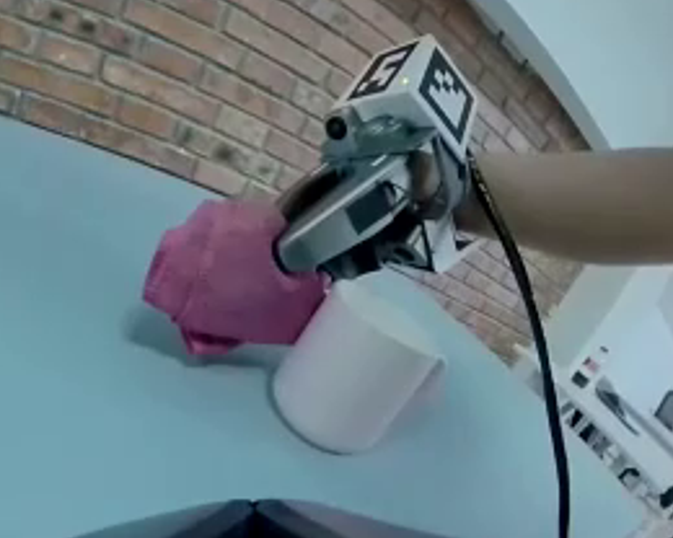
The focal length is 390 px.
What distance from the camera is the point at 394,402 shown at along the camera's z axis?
0.788ft

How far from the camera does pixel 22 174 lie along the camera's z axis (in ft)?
1.130

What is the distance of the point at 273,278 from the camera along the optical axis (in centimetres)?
22.4

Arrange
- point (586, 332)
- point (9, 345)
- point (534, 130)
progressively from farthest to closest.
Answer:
point (586, 332) > point (534, 130) > point (9, 345)

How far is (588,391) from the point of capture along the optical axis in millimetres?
1125

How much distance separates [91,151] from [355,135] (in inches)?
20.73

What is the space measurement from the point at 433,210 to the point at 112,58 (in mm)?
624

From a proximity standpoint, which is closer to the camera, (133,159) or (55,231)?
(55,231)

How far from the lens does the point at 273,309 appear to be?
0.229 m

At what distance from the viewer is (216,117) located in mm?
698

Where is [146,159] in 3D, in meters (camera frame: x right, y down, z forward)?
(-0.350, -0.217, 0.670)

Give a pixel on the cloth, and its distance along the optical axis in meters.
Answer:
(231, 278), 0.210 meters

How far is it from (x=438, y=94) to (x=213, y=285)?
0.192 metres

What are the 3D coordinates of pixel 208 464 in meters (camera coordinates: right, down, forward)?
(-0.060, 0.098, 0.173)

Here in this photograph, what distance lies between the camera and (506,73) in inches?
36.31

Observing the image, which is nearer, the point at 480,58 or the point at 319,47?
the point at 319,47

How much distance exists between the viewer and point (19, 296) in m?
0.189

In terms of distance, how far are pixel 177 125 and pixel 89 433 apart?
0.658 m

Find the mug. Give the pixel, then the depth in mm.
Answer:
(350,365), 226 mm
